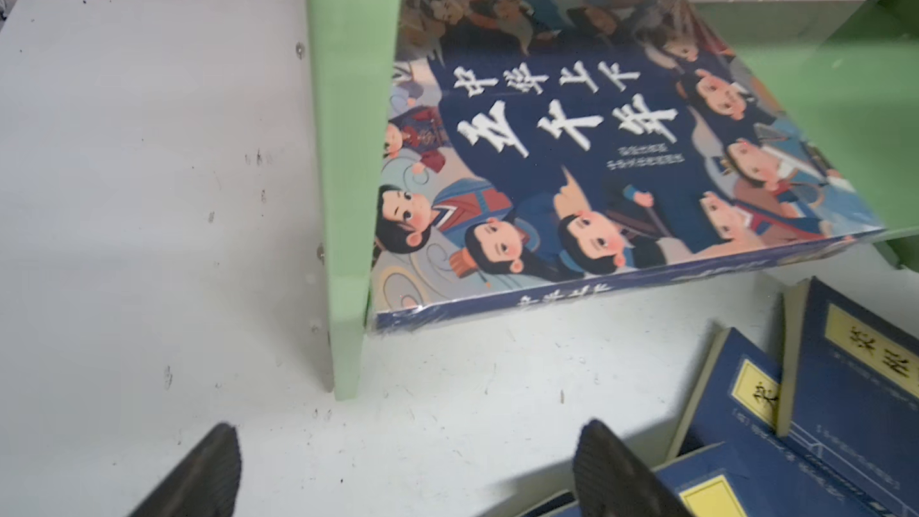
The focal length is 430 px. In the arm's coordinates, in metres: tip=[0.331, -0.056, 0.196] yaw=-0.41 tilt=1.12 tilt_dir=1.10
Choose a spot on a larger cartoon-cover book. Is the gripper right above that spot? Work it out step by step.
Larger cartoon-cover book: at (594, 157)
Going straight down, the gripper lands at: (361, 507)
Offset right in the image ≈ 0.092 m
Offset up in the image ≈ 0.113 m
Image right, in the arm's axes = (cos(yaw), sin(yaw)) = (cos(-0.41), sin(-0.41)) = (0.917, -0.399)
Image up, in the arm's axes = (-sin(yaw), cos(yaw)) = (0.399, 0.917)
Move = offset right * image right + offset up * image up = 0.092 * (0.917, -0.399) + 0.113 * (0.399, 0.917) = (0.129, 0.067) m
Goal = tip + move = (0.331, -0.056) + (0.129, 0.067) = (0.460, 0.011) m
Length of the move = sqrt(0.129^2 + 0.067^2) = 0.145 m
Lined up (within 0.02 m)? 0.145 >= 0.02, so no
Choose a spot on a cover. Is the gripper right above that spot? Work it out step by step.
Cover: at (889, 413)
Going straight down, the gripper lands at: (361, 507)
Offset right in the image ≈ 0.342 m
Offset up in the image ≈ 0.044 m
Image right, in the arm's axes = (cos(yaw), sin(yaw)) = (cos(-0.41), sin(-0.41)) = (0.917, -0.399)
Image up, in the arm's axes = (-sin(yaw), cos(yaw)) = (0.399, 0.917)
Move = offset right * image right + offset up * image up = 0.342 * (0.917, -0.399) + 0.044 * (0.399, 0.917) = (0.331, -0.096) m
Goal = tip + move = (0.331, -0.056) + (0.331, -0.096) = (0.662, -0.152) m
Length of the move = sqrt(0.331^2 + (-0.096)^2) = 0.345 m
Lined up (within 0.02 m)? 0.345 >= 0.02, so no
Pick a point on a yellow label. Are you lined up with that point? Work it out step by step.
Yellow label: at (709, 498)
Going straight down, the gripper lands at: (361, 507)
Offset right in the image ≈ 0.190 m
Offset up in the image ≈ 0.001 m
Image right, in the arm's axes = (cos(yaw), sin(yaw)) = (cos(-0.41), sin(-0.41)) = (0.917, -0.399)
Image up, in the arm's axes = (-sin(yaw), cos(yaw)) = (0.399, 0.917)
Move = offset right * image right + offset up * image up = 0.190 * (0.917, -0.399) + 0.001 * (0.399, 0.917) = (0.175, -0.075) m
Goal = tip + move = (0.331, -0.056) + (0.175, -0.075) = (0.506, -0.131) m
Length of the move = sqrt(0.175^2 + (-0.075)^2) = 0.190 m
Lined up (within 0.02 m)? 0.190 >= 0.02, so no
